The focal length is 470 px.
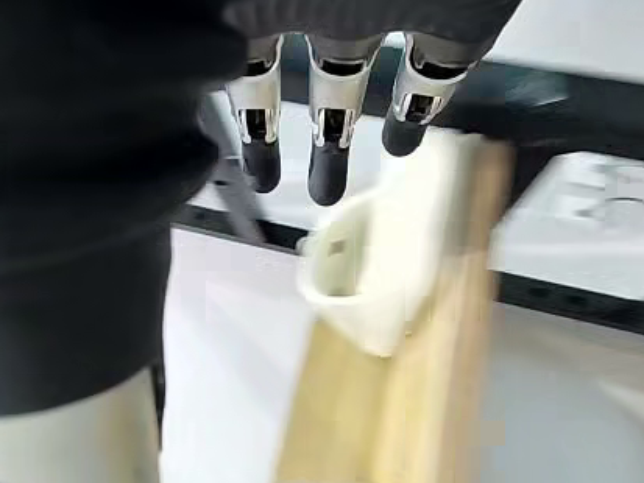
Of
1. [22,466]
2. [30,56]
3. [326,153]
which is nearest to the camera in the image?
[30,56]

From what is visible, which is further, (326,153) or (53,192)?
(326,153)

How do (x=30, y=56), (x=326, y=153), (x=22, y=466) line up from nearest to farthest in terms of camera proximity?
(x=30, y=56), (x=22, y=466), (x=326, y=153)

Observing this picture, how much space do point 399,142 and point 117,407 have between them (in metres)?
0.129

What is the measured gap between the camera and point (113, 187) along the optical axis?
0.049 metres

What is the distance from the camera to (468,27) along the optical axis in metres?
0.079

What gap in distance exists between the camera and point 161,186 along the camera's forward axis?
2.09 inches

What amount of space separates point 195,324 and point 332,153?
0.386 metres

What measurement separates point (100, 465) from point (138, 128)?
0.147ft

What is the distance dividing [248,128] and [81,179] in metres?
0.100

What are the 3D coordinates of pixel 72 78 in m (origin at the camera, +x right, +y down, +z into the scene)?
(-0.022, -0.015, 0.040)

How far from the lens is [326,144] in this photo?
0.510 ft

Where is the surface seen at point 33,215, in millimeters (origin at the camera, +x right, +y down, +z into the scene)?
(-28, -3, 45)

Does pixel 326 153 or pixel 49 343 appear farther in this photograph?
pixel 326 153

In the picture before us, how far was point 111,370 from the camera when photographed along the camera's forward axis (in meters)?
0.059

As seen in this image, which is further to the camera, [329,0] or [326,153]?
[326,153]

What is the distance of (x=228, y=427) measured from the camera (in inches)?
18.39

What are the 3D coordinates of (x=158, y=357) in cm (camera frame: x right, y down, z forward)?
(-2.4, 1.7, 6.8)

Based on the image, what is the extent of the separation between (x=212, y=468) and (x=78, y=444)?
0.448m

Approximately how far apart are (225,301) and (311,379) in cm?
13.5

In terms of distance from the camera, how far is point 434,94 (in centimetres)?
13.3

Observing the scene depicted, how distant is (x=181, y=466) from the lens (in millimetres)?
461

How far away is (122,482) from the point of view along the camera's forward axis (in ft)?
0.215
